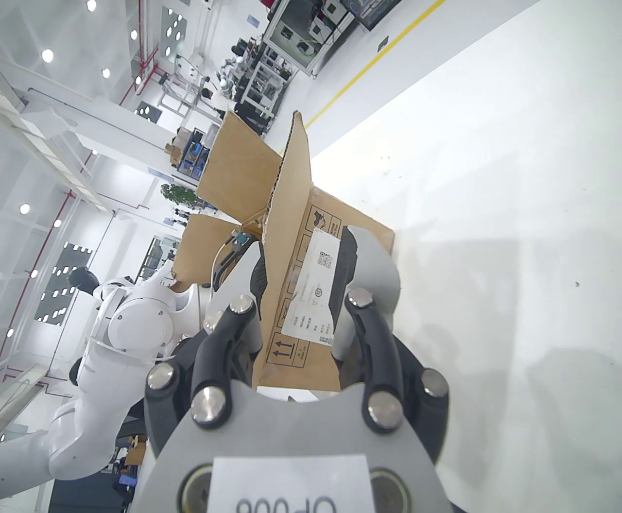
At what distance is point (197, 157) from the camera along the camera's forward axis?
5751 millimetres

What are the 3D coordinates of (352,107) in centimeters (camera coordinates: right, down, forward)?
(45.5, -123.8, 203.2)

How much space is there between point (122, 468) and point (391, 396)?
670.3 centimetres

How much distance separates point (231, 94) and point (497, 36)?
5469 mm

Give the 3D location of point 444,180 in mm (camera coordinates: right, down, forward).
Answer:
(196, -91, 310)

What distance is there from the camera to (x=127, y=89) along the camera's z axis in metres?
6.234

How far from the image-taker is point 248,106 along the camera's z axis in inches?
187.64

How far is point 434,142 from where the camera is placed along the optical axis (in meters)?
0.345

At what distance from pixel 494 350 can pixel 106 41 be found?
27.424 ft

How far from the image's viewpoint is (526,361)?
0.179 m

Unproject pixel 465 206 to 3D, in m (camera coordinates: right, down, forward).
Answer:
(0.199, -0.049, 0.272)

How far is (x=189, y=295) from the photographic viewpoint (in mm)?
336

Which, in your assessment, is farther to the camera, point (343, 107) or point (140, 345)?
point (343, 107)

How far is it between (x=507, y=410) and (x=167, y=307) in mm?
377

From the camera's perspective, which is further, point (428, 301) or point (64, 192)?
point (64, 192)

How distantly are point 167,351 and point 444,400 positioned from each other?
349 mm

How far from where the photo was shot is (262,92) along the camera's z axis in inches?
192.21

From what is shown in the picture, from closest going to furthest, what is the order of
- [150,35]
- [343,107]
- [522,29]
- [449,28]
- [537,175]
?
[537,175] < [522,29] < [449,28] < [343,107] < [150,35]

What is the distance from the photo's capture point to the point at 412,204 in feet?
1.127

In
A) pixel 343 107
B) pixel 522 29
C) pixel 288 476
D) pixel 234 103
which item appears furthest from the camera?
pixel 234 103

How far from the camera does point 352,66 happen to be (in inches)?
92.94

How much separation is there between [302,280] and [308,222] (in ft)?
0.217

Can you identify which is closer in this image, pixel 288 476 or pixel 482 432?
pixel 288 476
